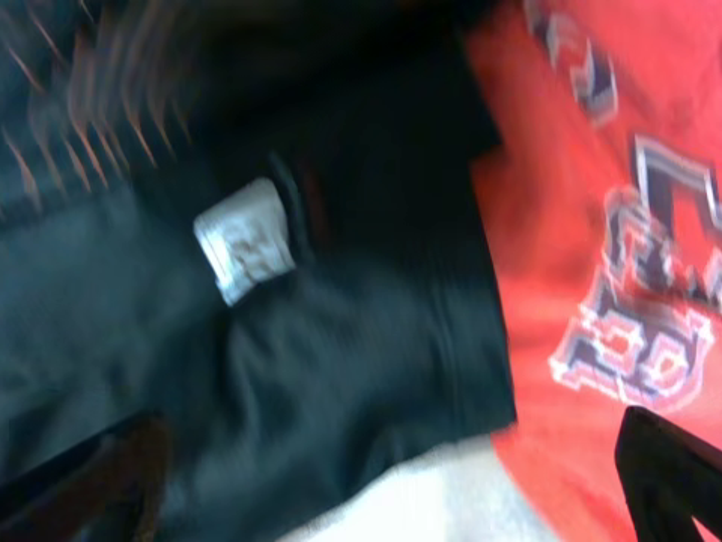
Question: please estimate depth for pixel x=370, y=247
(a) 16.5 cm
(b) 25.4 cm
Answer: a

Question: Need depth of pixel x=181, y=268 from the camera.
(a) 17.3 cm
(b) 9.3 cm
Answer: a

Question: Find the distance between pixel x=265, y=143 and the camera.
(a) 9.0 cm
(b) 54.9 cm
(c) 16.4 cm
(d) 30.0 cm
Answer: c

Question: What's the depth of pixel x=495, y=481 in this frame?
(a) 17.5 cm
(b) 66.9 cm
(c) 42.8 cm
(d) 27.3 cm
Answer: a

